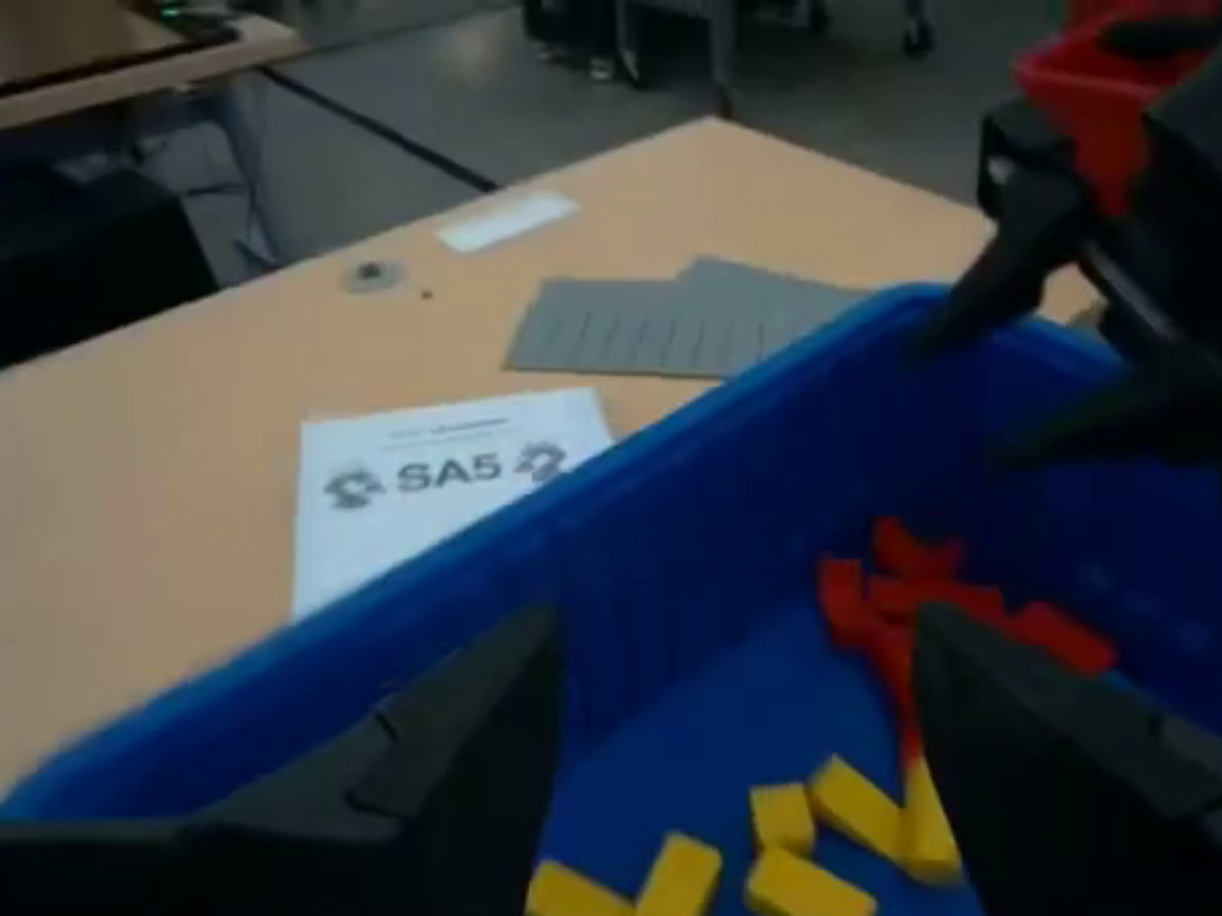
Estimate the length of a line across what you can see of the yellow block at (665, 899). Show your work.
Actual size ~ 3.4 cm
Endpoints: (642, 889), (704, 915)
Size in pixels = sqrt((704 - 642)**2 + (915 - 889)**2) = 67 px
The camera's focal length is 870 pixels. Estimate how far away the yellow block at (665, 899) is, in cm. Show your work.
Distance = focal length * actual size / size in pixels = 870 * 3.4 / 67 = 44.1 cm
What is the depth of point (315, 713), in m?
0.370
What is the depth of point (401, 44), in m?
4.390
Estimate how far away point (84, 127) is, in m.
1.906
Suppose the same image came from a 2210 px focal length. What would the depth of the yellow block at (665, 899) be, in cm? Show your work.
Distance = focal length * actual size / size in pixels = 2210 * 3.4 / 67 = 112.1 cm
